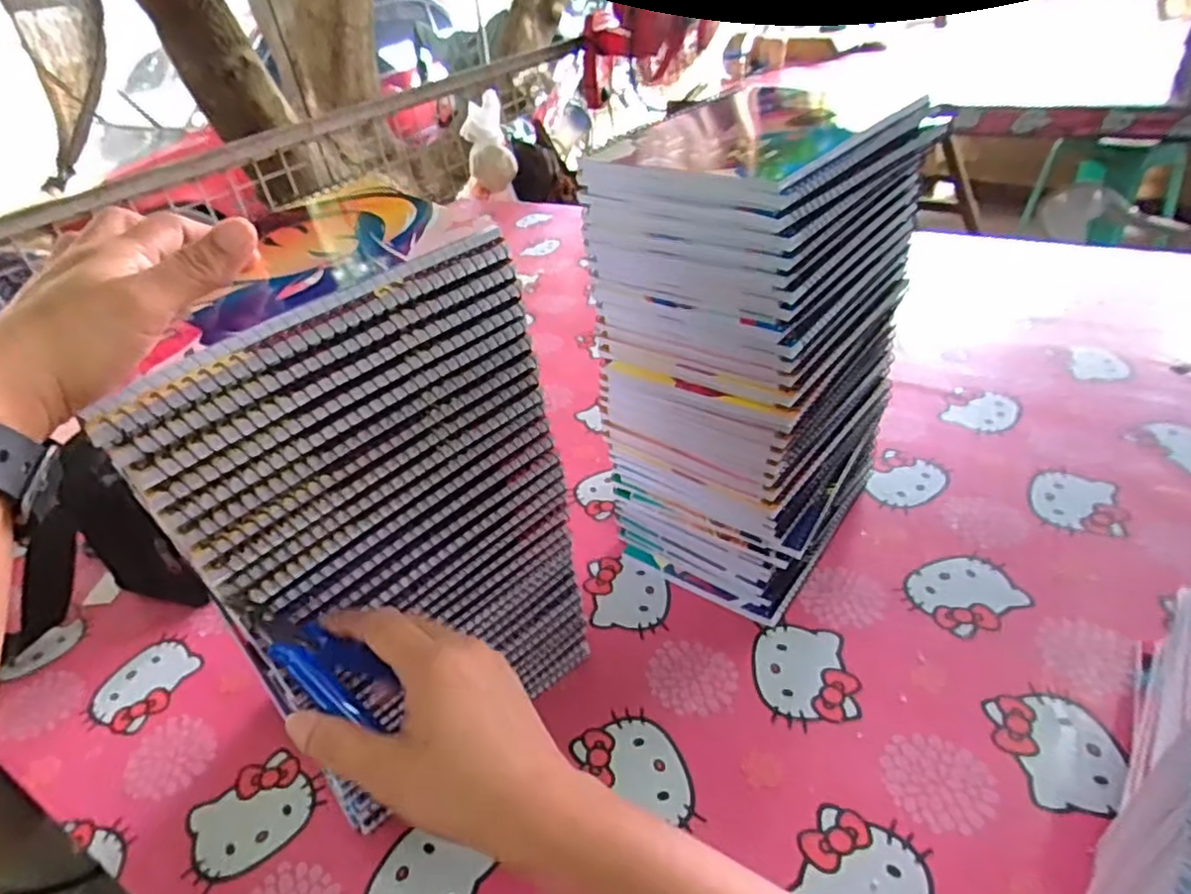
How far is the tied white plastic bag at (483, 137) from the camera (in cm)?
158.8
